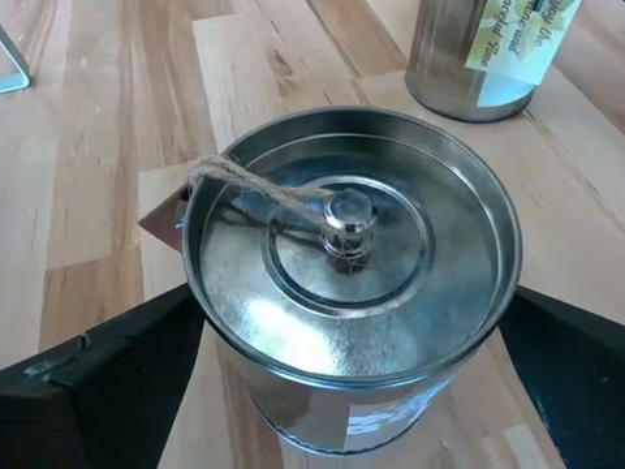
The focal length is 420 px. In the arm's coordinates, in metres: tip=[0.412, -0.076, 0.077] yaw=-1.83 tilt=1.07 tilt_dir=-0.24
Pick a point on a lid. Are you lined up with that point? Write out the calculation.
Lid: pixel (360, 306)
Where the gripper would land if lowered straight down: (354, 311)
Error right in the picture ≈ 0.001 m
Error up in the picture ≈ -0.007 m
Picture right, in the arm's axes = (cos(yaw), sin(yaw)) = (cos(-1.83), sin(-1.83)) = (-0.256, -0.967)
Picture up, in the arm's axes = (-sin(yaw), cos(yaw)) = (0.967, -0.256)
Move = error right × picture right + error up × picture up = 0.001 × (-0.256, -0.967) + (-0.007) × (0.967, -0.256) = (-0.007, 0.001) m
Goal = tip + move = (0.412, -0.076) + (-0.007, 0.001) = (0.405, -0.075) m
Distance to move = √((-0.007)² + 0.001²) = 0.007 m
Lined up (within 0.02 m)? 0.007 < 0.02, so yes
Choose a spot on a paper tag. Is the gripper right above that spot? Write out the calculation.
Paper tag: pixel (518, 37)
Where the gripper would land if lowered straight down: (354, 311)
Error right in the picture ≈ 0.083 m
Error up in the picture ≈ 0.137 m
Picture right, in the arm's axes = (cos(yaw), sin(yaw)) = (cos(-1.83), sin(-1.83)) = (-0.256, -0.967)
Picture up, in the arm's axes = (-sin(yaw), cos(yaw)) = (0.967, -0.256)
Move = error right × picture right + error up × picture up = 0.083 × (-0.256, -0.967) + 0.137 × (0.967, -0.256) = (0.111, -0.115) m
Goal = tip + move = (0.412, -0.076) + (0.111, -0.115) = (0.523, -0.191) m
Distance to move = √(0.111² + (-0.115)²) = 0.160 m
Lined up (within 0.02 m)? 0.160 ≥ 0.02, so no
